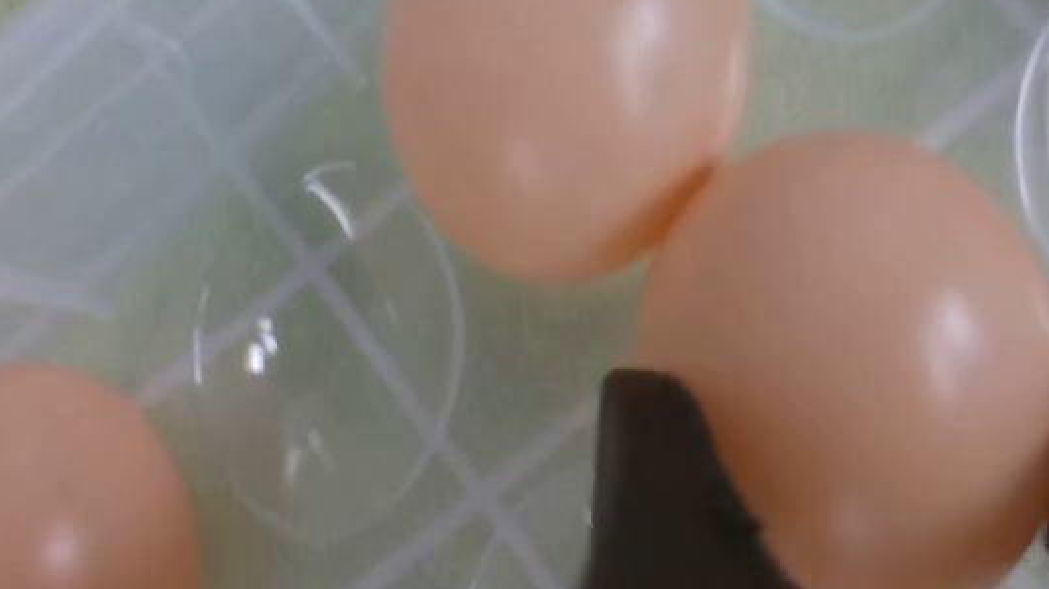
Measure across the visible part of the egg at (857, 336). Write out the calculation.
Physical size: about 4.7 cm
Opposite edges: (736, 163), (1015, 562)
Apparent size = sqrt((1015 - 736)^2 + (562 - 163)^2) = 487 px
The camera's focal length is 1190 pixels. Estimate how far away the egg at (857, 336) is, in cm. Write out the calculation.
Distance = focal length * physical size / apparent size = 1190 * 4.7 / 487 = 11.5 cm
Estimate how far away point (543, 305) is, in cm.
17.7
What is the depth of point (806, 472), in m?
0.113
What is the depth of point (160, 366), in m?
0.186
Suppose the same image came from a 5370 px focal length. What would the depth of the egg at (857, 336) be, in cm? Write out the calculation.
Distance = focal length * physical size / apparent size = 5370 * 4.7 / 487 = 51.8 cm
